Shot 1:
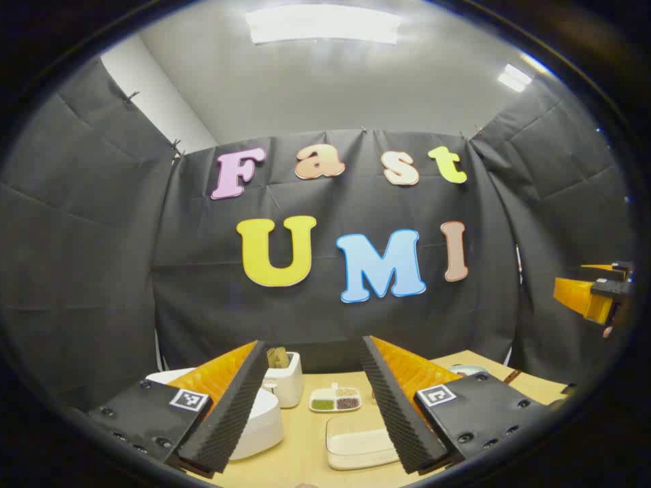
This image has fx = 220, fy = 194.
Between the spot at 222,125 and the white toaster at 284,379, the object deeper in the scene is the spot at 222,125.
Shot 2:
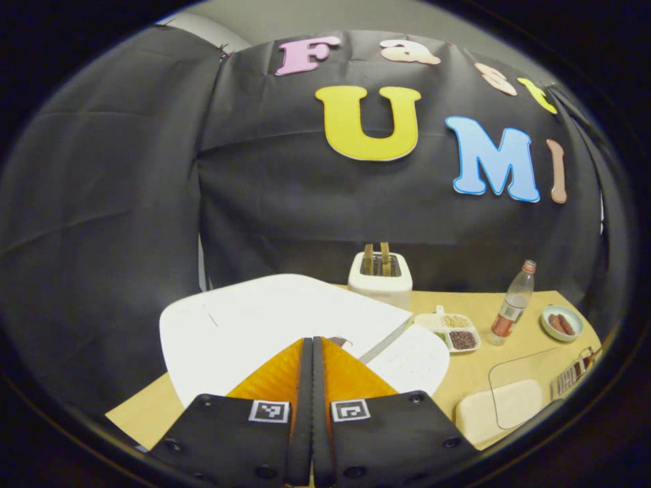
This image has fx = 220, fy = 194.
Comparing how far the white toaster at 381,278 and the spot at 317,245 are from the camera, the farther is the spot at 317,245.
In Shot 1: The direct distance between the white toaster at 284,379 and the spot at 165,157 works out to 1.526 metres.
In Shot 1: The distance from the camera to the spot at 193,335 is 0.814 metres.
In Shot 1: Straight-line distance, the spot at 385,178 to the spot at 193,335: 1.262 metres.
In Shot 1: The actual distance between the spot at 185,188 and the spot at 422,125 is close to 2.554 metres.
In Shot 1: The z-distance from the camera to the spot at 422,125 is 2.046 metres.
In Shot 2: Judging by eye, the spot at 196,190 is 0.791 metres from the camera.
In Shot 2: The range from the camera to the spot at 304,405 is 0.068 metres.
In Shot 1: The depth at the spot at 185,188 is 1.074 metres.
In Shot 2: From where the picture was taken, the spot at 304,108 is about 0.621 metres away.
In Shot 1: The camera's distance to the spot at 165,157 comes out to 1.021 metres.
